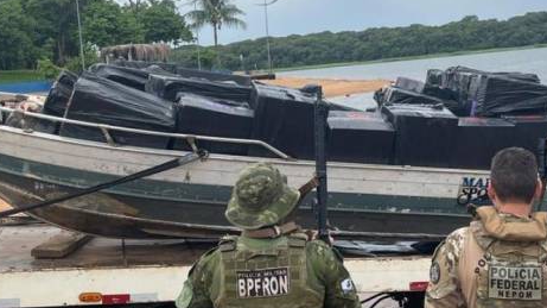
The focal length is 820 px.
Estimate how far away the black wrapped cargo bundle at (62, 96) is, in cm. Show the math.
Edge pixels: (67, 69), (51, 115)
True size ≈ 36.5 cm
Size in pixels = √((67 − 51)² + (115 − 69)²) = 49 px
Distance from the camera = focal length × true size / size in pixels = 820 × 36.5 / 49 = 610.8 cm
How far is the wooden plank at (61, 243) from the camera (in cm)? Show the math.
Edge pixels: (35, 259), (85, 234)
True size ≈ 36.0 cm
Size in pixels = √((85 − 35)² + (259 − 234)²) = 56 px
Distance from the camera = focal length × true size / size in pixels = 820 × 36.0 / 56 = 527.1 cm
